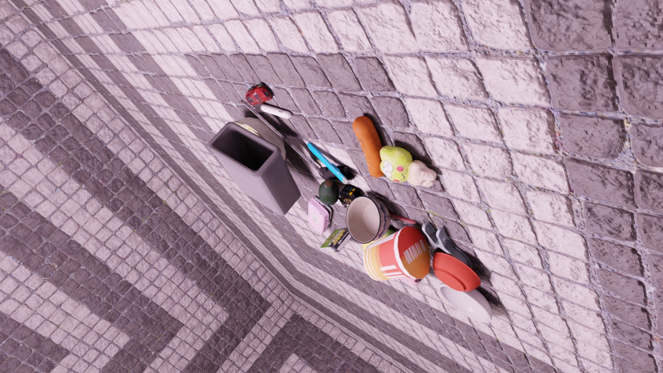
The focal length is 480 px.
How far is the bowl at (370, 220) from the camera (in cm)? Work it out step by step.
Edge pixels: (365, 196), (365, 243)
Physical size ≈ 11.6 cm
Size in pixels = 243 - 196 = 47 px
Distance from the camera = focal length × physical size / size in pixels = 480 × 11.6 / 47 = 118.5 cm
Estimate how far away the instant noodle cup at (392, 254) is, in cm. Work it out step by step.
Edge pixels: (363, 255), (430, 255)
Physical size ≈ 16.3 cm
Size in pixels = 430 - 363 = 67 px
Distance from the camera = focal length × physical size / size in pixels = 480 × 16.3 / 67 = 116.8 cm
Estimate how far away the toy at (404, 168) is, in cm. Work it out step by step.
Edge pixels: (379, 164), (436, 175)
Physical size ≈ 11.0 cm
Size in pixels = √((436 - 379)² + (175 - 164)²) = 58 px
Distance from the camera = focal length × physical size / size in pixels = 480 × 11.0 / 58 = 91.0 cm
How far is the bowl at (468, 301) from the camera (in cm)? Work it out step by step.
Edge pixels: (440, 284), (491, 318)
Physical size ≈ 15.5 cm
Size in pixels = √((491 - 440)² + (318 - 284)²) = 61 px
Distance from the camera = focal length × physical size / size in pixels = 480 × 15.5 / 61 = 122.0 cm
